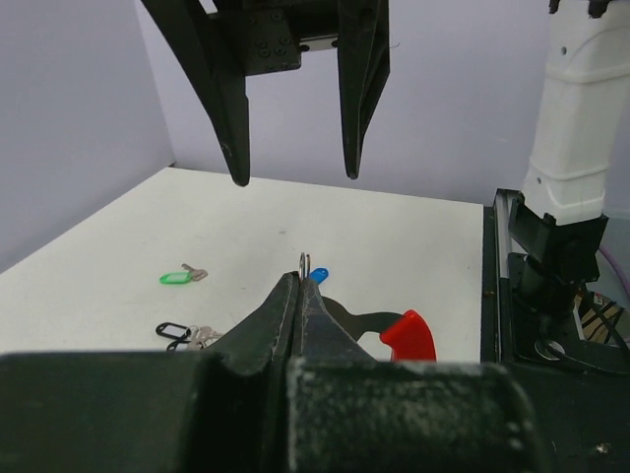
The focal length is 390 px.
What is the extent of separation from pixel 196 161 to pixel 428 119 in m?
0.553

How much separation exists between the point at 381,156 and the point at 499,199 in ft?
0.780

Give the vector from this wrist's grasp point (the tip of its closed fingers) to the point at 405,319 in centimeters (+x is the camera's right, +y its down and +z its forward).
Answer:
(4.7, 1.9, 2.7)

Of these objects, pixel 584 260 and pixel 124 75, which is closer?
pixel 584 260

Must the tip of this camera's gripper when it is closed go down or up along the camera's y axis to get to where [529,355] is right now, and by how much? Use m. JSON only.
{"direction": "down", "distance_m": 0.108}

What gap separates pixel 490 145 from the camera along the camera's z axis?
27.26 inches

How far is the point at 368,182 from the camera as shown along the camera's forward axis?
2.682 ft

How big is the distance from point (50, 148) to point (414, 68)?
643 mm

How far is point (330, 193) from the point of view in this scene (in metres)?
0.766

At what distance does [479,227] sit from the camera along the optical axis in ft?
2.123

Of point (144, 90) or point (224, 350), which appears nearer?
point (224, 350)

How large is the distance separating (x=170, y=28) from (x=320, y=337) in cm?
17.5

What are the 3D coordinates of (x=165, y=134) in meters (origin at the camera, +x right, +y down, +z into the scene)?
(-0.350, -0.253, 0.917)

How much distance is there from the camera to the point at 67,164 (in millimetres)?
694

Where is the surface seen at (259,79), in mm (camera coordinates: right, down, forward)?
(-107, -322, 769)

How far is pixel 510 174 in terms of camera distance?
71.0cm

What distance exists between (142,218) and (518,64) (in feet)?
2.289

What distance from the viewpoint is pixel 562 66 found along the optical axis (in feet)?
1.058

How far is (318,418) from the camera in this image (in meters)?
0.030

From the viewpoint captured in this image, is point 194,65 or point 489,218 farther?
point 489,218

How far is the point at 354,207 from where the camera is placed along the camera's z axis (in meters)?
0.717

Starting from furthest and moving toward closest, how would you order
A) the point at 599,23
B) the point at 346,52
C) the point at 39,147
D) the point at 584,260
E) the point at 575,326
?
the point at 39,147 → the point at 575,326 → the point at 584,260 → the point at 599,23 → the point at 346,52

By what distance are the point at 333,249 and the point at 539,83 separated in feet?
1.399

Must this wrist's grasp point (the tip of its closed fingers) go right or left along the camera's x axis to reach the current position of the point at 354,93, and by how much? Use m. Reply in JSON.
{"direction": "right", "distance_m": 0.026}

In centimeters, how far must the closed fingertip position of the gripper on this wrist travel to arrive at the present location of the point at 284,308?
4.2

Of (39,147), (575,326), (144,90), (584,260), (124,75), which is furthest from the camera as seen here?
(144,90)

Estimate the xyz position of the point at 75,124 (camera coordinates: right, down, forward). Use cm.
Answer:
(-43.2, -21.1, 69.5)
